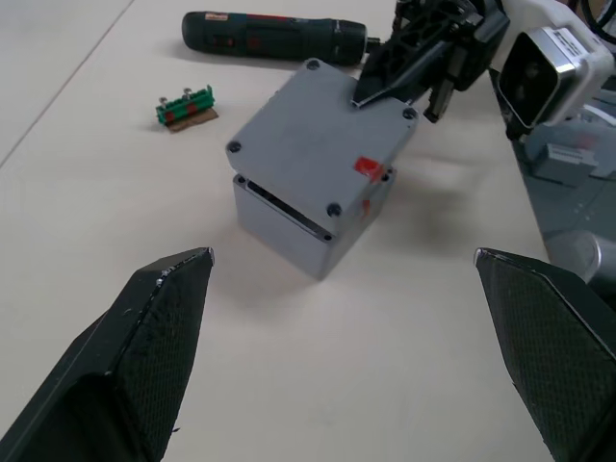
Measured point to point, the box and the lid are 4.3 cm apart.
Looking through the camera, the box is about 19.8 cm away.
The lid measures 7.3 cm across.
